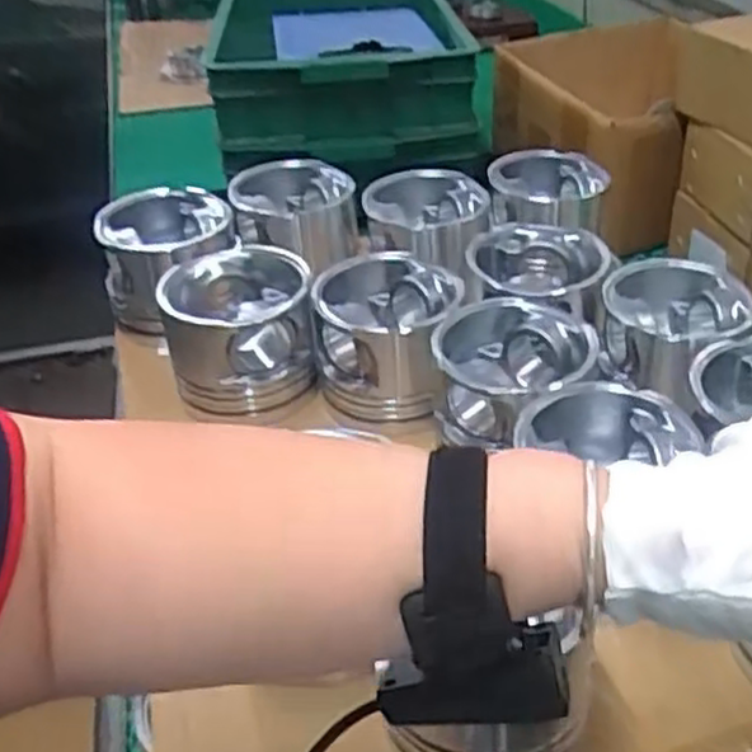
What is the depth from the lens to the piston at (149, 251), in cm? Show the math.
Edge pixels: (159, 187), (159, 335)
Real size across the view ≈ 12.6 cm
Size in pixels = 335 − 187 = 148 px
Focal length ≈ 920 px
Depth = focal length × real size ÷ size in pixels = 920 × 12.6 ÷ 148 = 78.3 cm
